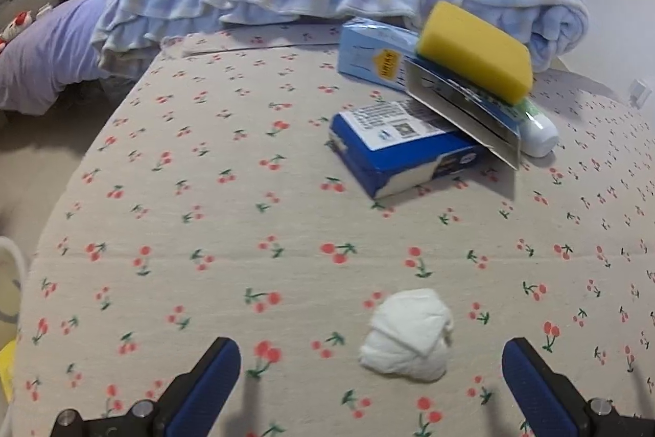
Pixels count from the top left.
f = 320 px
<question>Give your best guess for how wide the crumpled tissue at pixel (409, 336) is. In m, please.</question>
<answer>Approximately 0.034 m.</answer>
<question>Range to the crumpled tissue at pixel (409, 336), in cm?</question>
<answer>Somewhere near 12.3 cm.</answer>
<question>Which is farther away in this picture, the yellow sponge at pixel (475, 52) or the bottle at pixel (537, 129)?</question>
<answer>The bottle is deeper.</answer>
